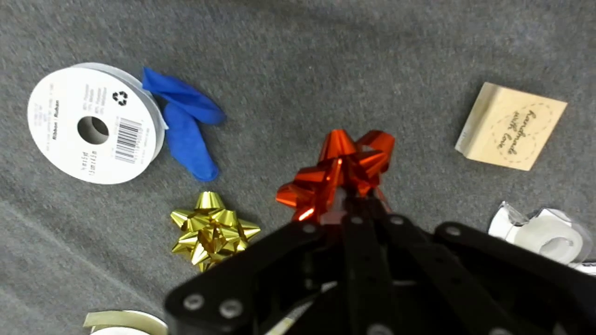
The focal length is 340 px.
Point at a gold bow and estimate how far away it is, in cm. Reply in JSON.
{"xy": [212, 232], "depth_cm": 26.2}
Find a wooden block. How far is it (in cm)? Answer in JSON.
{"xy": [521, 127], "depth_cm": 23.1}
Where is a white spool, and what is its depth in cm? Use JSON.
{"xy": [61, 116], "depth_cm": 22.2}
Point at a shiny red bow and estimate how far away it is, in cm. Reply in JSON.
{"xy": [333, 174], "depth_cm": 15.7}
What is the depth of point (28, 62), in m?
0.226
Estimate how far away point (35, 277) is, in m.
0.302
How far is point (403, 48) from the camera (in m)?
0.229
